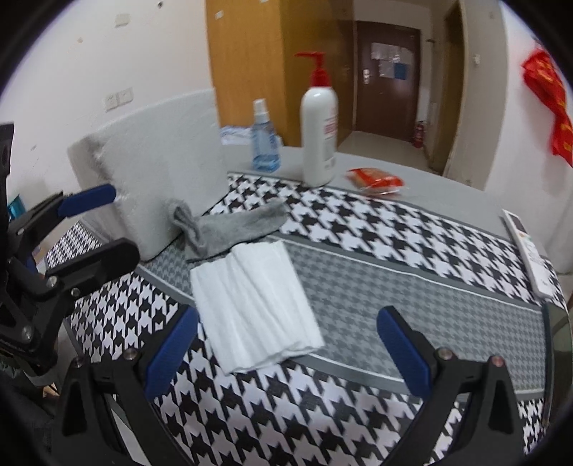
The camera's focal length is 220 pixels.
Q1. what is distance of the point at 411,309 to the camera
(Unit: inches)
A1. 6.4in.

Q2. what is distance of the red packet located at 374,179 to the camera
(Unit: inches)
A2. 11.3in.

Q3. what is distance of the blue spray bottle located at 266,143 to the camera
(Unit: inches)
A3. 13.4in.

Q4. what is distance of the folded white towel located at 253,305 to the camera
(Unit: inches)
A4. 6.5in.

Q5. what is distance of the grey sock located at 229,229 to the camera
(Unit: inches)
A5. 9.0in.

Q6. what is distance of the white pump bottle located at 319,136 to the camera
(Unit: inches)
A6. 10.3in.

